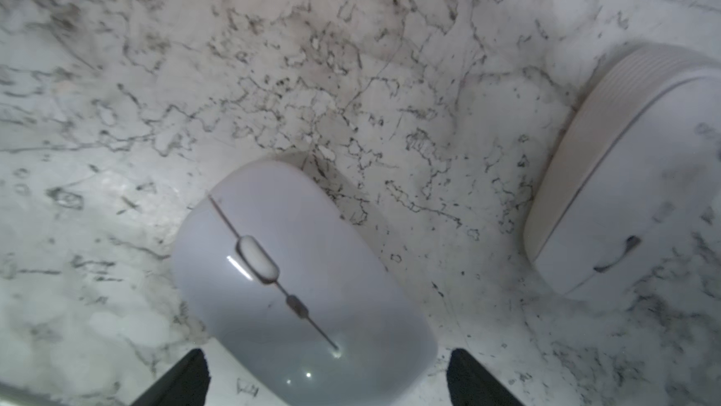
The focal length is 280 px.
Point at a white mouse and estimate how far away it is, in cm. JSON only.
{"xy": [284, 283], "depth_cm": 8.5}
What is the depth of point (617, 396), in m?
0.153
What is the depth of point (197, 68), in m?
0.095
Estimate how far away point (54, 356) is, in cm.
10.3
